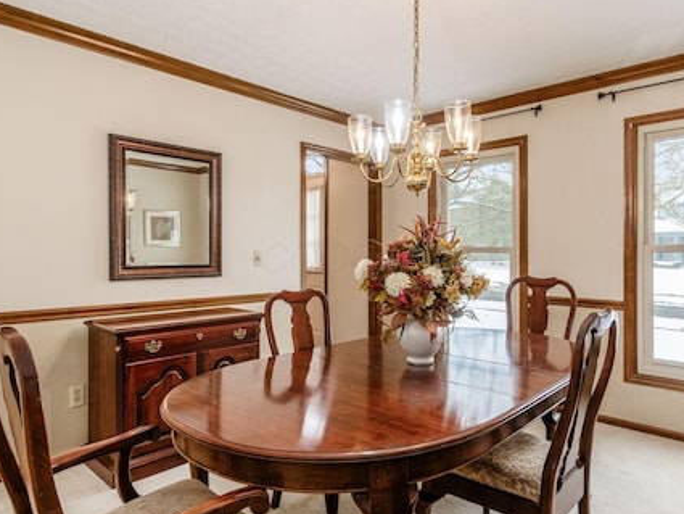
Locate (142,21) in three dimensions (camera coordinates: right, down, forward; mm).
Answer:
(-1127, -1336, 2792)

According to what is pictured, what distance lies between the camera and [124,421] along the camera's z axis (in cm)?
266

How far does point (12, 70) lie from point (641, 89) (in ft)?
13.0

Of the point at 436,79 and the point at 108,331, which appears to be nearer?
the point at 108,331

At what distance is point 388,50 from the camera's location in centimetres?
311

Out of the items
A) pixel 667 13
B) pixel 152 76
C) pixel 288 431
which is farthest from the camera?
pixel 152 76

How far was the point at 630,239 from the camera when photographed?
3.36 m

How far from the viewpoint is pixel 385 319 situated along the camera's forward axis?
2.14 meters

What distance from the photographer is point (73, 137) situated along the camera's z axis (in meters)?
2.93

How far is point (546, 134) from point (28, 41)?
356cm

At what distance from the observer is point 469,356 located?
88.0 inches

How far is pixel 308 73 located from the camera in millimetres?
3538

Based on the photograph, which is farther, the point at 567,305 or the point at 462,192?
the point at 462,192

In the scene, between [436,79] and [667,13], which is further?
[436,79]

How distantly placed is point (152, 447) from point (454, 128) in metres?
2.42

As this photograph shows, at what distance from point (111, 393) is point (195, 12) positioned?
6.98 ft

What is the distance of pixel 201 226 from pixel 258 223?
501 millimetres

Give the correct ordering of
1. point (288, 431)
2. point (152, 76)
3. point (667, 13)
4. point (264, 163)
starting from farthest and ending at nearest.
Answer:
point (264, 163)
point (152, 76)
point (667, 13)
point (288, 431)

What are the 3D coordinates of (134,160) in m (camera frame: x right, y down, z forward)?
(-1.34, -0.63, 3.19)

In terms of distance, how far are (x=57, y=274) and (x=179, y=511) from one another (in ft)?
6.56

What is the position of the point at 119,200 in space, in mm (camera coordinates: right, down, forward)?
(-1388, -355, 3096)

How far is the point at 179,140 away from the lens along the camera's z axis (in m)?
3.41

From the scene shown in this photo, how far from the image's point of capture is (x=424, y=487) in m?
1.75
